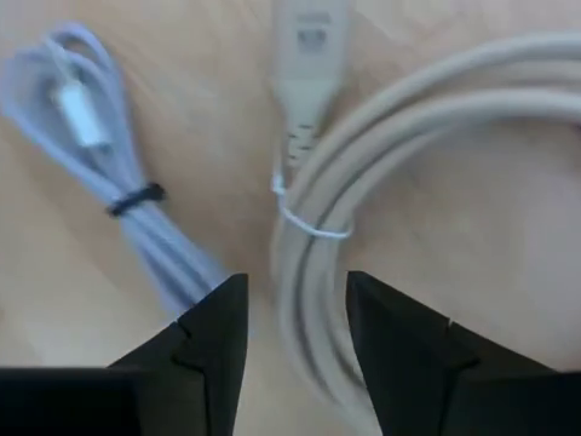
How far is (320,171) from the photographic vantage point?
0.10 m

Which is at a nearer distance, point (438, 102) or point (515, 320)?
point (438, 102)

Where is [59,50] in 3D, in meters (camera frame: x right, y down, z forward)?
(-0.066, -0.048, 0.106)

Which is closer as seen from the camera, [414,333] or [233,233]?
[414,333]

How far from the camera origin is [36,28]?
0.12m

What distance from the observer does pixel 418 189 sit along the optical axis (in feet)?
0.39

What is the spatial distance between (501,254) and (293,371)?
76mm

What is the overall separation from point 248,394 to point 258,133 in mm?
92

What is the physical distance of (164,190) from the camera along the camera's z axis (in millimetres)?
122

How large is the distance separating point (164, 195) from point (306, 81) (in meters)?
0.06

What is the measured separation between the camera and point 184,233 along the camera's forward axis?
0.417 ft

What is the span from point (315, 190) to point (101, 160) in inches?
2.38

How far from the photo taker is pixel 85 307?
13.8 cm

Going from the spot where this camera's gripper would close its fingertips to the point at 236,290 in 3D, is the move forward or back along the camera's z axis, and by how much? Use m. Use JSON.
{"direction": "back", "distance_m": 0.021}

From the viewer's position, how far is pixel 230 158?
120mm

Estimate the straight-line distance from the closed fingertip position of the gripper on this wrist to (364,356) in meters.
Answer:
0.03

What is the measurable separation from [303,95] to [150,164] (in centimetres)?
5.5

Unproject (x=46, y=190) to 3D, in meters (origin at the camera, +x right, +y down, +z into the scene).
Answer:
(-0.085, -0.009, 0.128)

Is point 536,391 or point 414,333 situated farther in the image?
point 414,333

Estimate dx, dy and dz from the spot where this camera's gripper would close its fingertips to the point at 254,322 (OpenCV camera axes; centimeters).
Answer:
(-1.4, 1.7, 2.3)

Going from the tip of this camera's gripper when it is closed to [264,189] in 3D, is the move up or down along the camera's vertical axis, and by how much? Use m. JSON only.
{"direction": "up", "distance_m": 0.028}

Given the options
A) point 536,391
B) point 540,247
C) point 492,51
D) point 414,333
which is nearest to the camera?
point 536,391

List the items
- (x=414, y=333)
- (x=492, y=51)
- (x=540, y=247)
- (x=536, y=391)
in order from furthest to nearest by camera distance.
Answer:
1. (x=540, y=247)
2. (x=492, y=51)
3. (x=414, y=333)
4. (x=536, y=391)

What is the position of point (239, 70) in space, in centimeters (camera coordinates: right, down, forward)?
(-1.5, -4.3, 11.4)

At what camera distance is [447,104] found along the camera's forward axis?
96 mm

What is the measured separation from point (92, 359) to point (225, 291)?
0.09m

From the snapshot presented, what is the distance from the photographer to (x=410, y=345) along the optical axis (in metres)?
0.07
